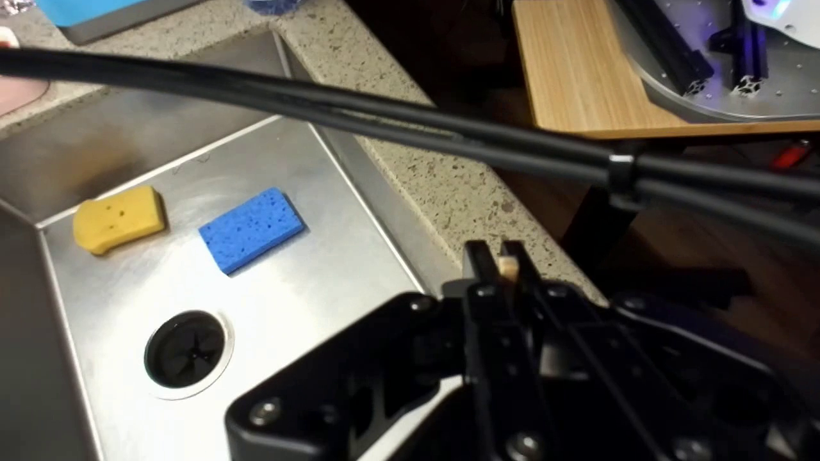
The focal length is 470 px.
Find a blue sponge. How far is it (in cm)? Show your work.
Location: (251, 231)
Opposite edges: (211, 253), (293, 206)
Apparent span = √((293 - 211)² + (253 - 206)²) = 95 px
Real span ≈ 11.3 cm
Depth = focal length × real span / apparent span = 470 × 11.3 / 95 = 55.9 cm
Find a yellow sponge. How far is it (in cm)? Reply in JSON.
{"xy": [120, 219], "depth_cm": 59.1}
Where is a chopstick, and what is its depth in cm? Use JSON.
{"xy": [508, 269], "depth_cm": 15.6}
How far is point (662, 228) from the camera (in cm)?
134.9
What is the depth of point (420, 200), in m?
0.44
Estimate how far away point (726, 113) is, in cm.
52.6
